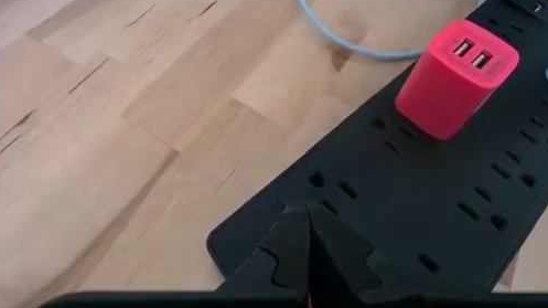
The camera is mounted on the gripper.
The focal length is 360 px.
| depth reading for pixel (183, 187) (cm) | 18.1 |
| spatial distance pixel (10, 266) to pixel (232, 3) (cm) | 20.3 |
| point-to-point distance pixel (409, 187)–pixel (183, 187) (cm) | 11.3 |
